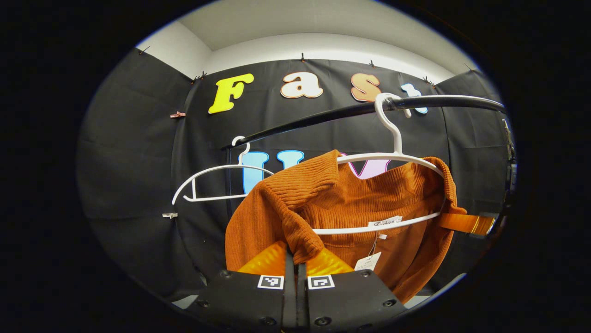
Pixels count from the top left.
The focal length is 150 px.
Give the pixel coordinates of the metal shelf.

no metal shelf visible

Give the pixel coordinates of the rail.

(323,118)

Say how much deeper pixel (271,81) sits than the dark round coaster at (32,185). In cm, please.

dark round coaster not visible

